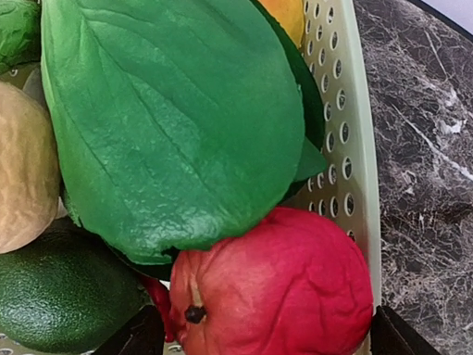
hmm, the green fruit @ x=59, y=293... left of my hand or right?
Left.
What is the fingertip distance to the red apple (inches)?
Approx. 1.1 inches.
Is the pale green basket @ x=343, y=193 sitting left or right of the fingertips?
Right.
In the wrist camera's image, what's the vertical gap between the pale green basket and the gripper's pointing direction (inches)?
Up: 0.8 inches.
